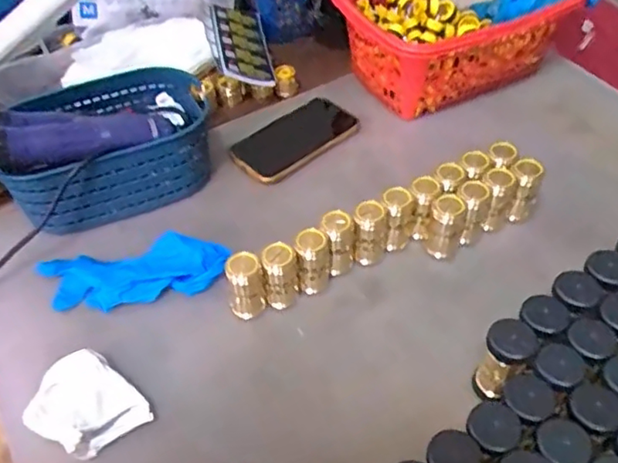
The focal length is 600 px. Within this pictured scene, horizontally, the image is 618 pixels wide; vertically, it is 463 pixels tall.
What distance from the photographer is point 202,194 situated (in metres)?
0.656

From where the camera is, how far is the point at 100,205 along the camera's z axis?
60.7 centimetres

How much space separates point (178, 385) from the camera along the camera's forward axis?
19.98 inches

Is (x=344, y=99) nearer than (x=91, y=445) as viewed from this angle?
No

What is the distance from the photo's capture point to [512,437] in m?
0.400

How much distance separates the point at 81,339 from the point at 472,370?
0.338m

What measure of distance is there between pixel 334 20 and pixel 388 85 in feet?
0.607

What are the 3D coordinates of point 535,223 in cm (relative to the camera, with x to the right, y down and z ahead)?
(22.7, -0.8, 61.0)

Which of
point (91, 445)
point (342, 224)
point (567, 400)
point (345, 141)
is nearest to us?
point (567, 400)

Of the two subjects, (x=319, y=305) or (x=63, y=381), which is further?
(x=319, y=305)

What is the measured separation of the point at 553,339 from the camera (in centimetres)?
44.8

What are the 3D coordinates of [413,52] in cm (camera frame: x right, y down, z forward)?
(11.3, -19.3, 65.3)

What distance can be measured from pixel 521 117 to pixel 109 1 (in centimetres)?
53.3

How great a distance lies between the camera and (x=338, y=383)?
0.505 m

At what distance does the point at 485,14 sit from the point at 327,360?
1.557ft

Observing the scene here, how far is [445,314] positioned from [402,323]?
0.123ft

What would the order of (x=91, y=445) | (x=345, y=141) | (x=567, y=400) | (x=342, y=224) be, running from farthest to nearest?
(x=345, y=141) > (x=342, y=224) > (x=91, y=445) > (x=567, y=400)

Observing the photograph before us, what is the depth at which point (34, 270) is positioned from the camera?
574 mm

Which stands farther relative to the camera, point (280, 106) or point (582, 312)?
point (280, 106)

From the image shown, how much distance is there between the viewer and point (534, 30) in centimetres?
69.9

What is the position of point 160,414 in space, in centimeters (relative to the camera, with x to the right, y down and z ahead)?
(-12.3, 15.1, 49.3)

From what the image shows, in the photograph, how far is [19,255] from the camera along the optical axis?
580mm

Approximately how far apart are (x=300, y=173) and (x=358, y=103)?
146 mm
